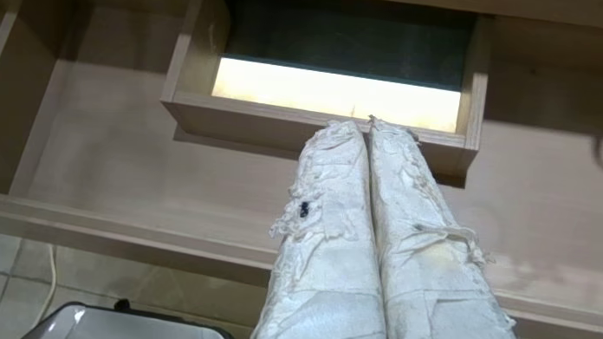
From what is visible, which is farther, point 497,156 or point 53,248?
point 53,248

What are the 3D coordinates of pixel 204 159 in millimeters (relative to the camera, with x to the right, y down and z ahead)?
(-147, -14, 844)

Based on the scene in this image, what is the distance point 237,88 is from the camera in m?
0.907

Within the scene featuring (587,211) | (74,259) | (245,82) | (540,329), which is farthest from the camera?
(74,259)

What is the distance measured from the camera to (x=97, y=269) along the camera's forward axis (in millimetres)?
1076

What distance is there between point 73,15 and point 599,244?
2.895 ft

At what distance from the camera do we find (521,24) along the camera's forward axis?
732 millimetres

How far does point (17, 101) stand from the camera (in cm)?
84.5

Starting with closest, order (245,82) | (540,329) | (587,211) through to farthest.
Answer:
(540,329), (587,211), (245,82)

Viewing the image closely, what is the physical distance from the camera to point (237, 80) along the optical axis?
0.912 meters

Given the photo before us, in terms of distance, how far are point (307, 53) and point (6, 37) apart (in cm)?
44.6

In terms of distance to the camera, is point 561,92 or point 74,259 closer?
point 561,92

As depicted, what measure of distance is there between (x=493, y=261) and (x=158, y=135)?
525mm

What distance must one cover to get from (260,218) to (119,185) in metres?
0.224

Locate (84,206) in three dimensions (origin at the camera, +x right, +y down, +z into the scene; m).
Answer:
(-0.326, 0.056, 0.843)

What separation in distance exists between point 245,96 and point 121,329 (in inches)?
15.54

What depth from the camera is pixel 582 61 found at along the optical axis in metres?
0.789

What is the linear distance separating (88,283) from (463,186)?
0.719 metres

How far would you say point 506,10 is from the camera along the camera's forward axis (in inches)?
26.61

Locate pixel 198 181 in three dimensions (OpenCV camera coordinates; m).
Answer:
(-0.153, 0.019, 0.834)

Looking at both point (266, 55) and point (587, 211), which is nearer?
point (587, 211)

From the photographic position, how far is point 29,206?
0.668 m

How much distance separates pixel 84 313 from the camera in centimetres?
79.9
